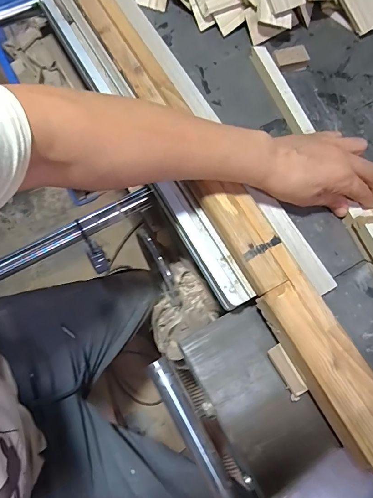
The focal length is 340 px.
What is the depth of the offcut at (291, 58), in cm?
51.3
